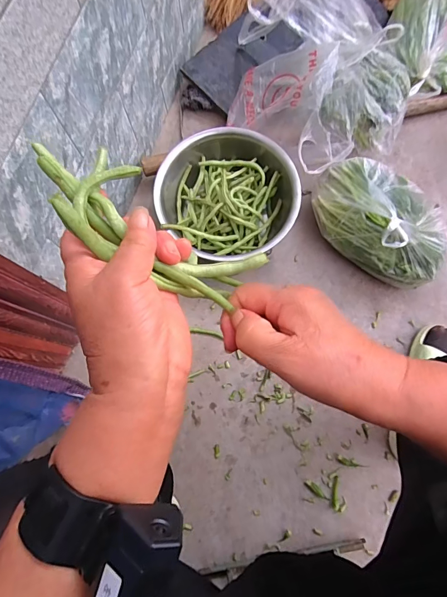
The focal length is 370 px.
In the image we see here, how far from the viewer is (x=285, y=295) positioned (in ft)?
0.790

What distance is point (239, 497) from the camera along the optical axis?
0.661m

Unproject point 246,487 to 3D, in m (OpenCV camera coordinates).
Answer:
(0.040, 0.337, 0.666)

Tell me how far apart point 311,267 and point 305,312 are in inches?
21.40

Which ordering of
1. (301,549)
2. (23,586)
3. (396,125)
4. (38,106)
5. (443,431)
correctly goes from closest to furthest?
(23,586)
(443,431)
(38,106)
(301,549)
(396,125)

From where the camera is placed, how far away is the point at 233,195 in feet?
2.316

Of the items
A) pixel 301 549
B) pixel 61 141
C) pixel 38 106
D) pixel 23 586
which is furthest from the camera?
pixel 301 549

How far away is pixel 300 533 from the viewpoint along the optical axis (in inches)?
25.38

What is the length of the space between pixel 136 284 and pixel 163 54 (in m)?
0.688

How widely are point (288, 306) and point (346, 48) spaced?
65.6 centimetres

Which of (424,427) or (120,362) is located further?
(424,427)

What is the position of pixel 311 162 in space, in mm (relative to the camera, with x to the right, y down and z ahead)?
(166, -255, 703)

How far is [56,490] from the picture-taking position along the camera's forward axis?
194 millimetres

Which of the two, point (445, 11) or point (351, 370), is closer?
point (351, 370)

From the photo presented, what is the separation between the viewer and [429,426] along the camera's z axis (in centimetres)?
21.8

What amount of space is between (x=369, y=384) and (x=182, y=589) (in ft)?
0.841

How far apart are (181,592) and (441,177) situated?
0.856 metres

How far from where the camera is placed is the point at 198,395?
0.703 meters

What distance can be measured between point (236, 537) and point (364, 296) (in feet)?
1.632

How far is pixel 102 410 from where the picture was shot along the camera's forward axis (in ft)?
0.654

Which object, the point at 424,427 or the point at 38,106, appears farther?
the point at 38,106

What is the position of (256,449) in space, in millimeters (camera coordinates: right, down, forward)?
(59, 275, 680)

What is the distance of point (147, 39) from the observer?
647mm
